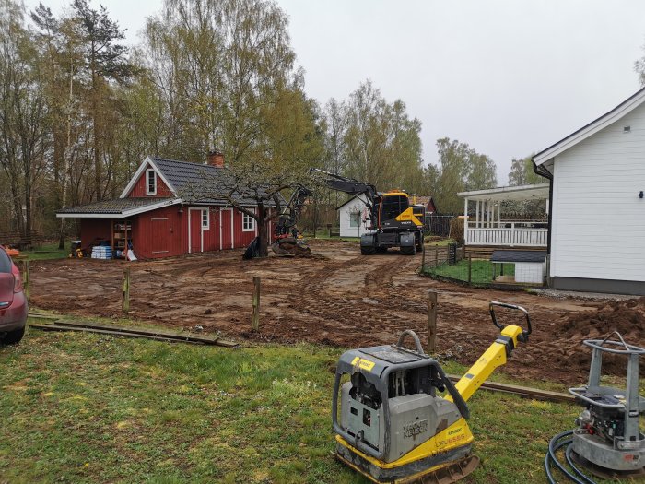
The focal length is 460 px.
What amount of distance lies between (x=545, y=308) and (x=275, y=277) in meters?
8.62

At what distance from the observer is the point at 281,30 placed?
105 ft

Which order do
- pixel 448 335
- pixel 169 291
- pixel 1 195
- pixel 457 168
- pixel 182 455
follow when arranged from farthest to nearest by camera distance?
pixel 457 168 > pixel 1 195 > pixel 169 291 > pixel 448 335 > pixel 182 455

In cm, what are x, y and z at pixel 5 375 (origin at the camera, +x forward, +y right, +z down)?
(566, -389, 164)

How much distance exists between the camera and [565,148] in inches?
522

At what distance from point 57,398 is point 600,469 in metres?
5.31

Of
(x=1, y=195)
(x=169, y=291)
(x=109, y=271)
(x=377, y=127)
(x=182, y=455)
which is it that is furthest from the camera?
(x=377, y=127)

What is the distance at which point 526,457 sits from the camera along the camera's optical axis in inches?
158

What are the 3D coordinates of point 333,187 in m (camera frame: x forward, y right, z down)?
(24.47, 0.56, -2.89)

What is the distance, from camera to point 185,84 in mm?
30125

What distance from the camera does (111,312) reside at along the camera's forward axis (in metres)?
10.0

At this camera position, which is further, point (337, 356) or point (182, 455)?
point (337, 356)

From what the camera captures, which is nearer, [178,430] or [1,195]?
[178,430]

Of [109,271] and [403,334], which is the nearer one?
[403,334]

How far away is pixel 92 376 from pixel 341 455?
12.1 feet

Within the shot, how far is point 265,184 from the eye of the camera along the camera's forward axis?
71.6 feet

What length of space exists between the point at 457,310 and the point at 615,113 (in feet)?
24.2

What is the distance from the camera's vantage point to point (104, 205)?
74.4ft

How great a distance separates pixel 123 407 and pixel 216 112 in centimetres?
2793

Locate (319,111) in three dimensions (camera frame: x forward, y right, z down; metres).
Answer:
(48.22, -0.34, -13.70)

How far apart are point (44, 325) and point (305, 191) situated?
15966 millimetres

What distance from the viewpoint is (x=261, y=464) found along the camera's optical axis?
381cm

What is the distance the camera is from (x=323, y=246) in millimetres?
30453
